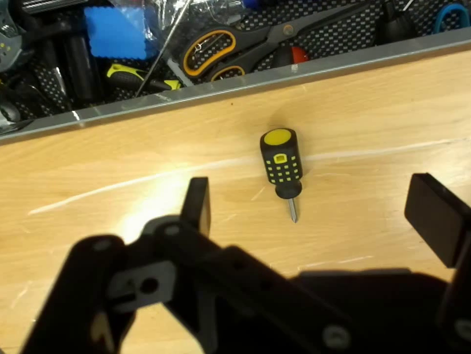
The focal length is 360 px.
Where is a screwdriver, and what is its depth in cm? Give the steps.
Pixel: (278, 140)
Opposite edges: (268, 178), (302, 172)
Apparent size = sqrt((302 - 268)**2 + (178 - 172)**2) = 35 px
Actual size ~ 3.3 cm
Distance from the camera = focal length * actual size / apparent size = 360 * 3.3 / 35 = 33.9 cm
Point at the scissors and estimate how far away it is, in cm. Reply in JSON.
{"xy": [261, 40], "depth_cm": 42.3}
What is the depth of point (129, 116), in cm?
36.7
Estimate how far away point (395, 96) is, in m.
0.337
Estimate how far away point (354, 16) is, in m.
0.422
